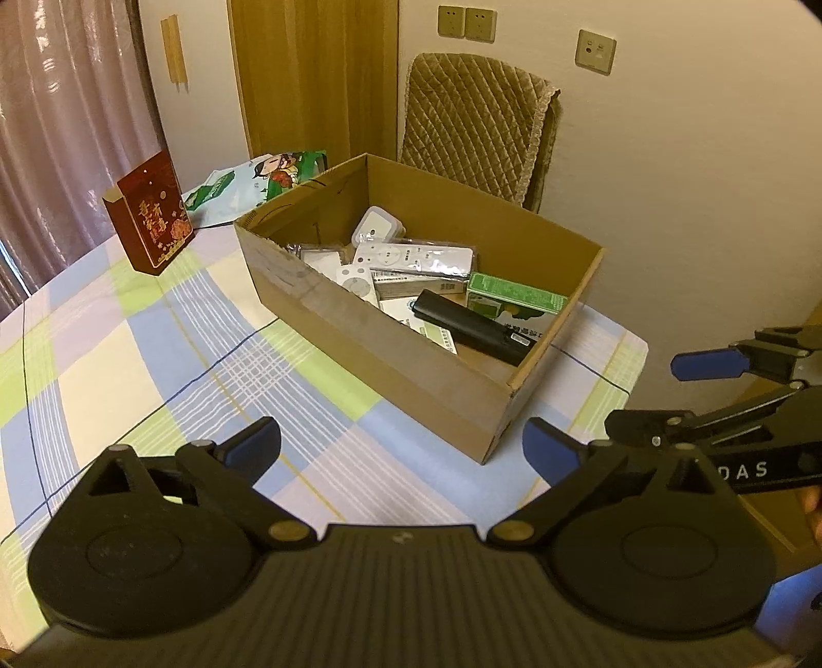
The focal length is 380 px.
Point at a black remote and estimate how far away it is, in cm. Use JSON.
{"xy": [470, 325], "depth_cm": 40.5}
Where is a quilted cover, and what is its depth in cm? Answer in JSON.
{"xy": [473, 124], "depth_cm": 84.0}
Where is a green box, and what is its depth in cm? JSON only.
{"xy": [517, 293], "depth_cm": 39.8}
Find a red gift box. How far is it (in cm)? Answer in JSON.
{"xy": [152, 214], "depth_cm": 46.2}
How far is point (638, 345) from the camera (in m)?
0.422
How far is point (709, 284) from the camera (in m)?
0.705
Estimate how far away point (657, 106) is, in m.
0.569
